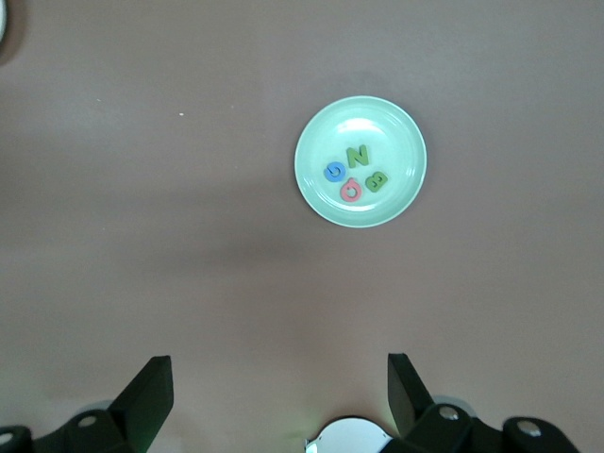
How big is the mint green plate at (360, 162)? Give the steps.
True size ~ 19.9 cm
Opposite edges: (294, 161), (426, 161)
Size in the image = 426 - 294 = 132 px
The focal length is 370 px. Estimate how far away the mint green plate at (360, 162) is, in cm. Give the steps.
Distance = focal length * true size / size in the image = 370 * 19.9 / 132 = 55.8 cm
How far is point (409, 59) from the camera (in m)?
0.532
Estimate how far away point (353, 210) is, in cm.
58.8
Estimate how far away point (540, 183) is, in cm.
56.8
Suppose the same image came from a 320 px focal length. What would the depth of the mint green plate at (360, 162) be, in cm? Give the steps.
Distance = focal length * true size / size in the image = 320 * 19.9 / 132 = 48.2 cm
